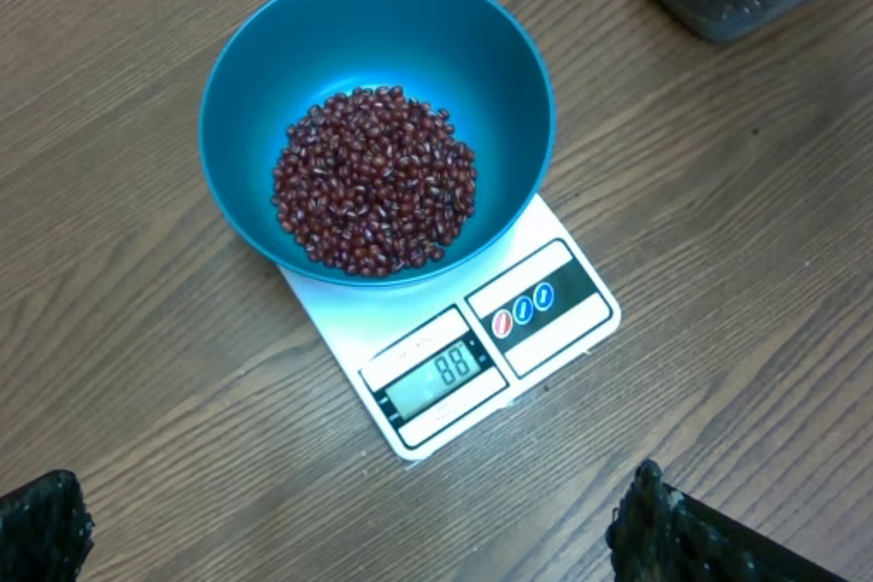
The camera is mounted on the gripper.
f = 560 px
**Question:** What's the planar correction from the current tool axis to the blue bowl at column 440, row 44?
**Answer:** 4.3 centimeters right and 6.6 centimeters up

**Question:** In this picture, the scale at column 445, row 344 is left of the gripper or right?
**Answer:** right

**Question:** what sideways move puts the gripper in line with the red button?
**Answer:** 8.1 centimeters right

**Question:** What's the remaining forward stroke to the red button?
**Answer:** 21.2 centimeters

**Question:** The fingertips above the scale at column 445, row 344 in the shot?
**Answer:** no

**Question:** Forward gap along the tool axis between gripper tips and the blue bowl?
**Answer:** 26.5 centimeters

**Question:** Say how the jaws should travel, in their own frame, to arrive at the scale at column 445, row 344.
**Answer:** 4.8 centimeters right, 8.8 centimeters down and 20.5 centimeters forward

